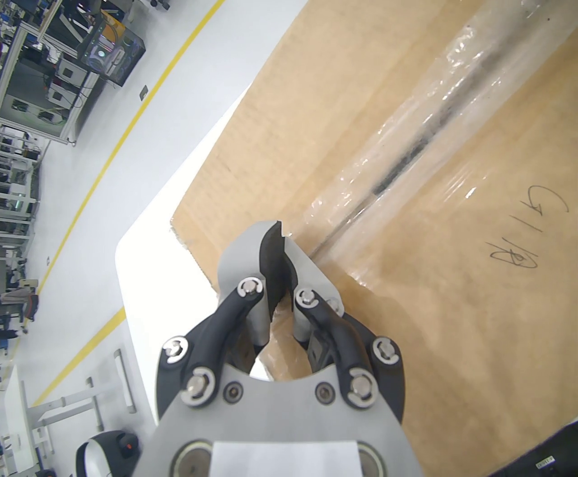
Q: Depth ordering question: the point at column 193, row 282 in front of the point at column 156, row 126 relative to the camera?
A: yes
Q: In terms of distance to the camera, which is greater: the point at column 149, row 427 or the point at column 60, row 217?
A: point at column 60, row 217
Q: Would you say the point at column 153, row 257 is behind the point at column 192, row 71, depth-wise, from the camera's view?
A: no
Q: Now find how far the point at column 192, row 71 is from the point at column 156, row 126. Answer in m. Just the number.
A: 0.48
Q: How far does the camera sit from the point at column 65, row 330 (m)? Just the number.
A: 2.09
